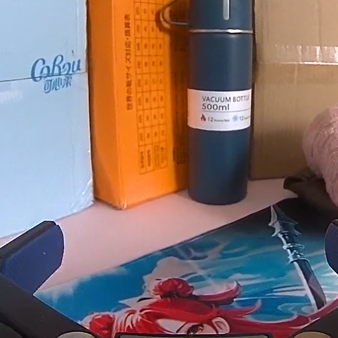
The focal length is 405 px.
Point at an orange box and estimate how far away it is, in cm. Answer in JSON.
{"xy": [139, 55], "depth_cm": 39.0}
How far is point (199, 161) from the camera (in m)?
0.410
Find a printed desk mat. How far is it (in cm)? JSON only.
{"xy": [248, 277], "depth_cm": 27.1}
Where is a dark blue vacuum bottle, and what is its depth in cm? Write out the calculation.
Pixel: (220, 99)
Edge pixels: (187, 94), (251, 94)
Size in the image = 251 - 187 = 64 px
Real size ≈ 6.3 cm
Depth = focal length × real size / size in the image = 405 × 6.3 / 64 = 39.9 cm
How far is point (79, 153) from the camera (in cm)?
38.0
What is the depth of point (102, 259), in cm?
29.7
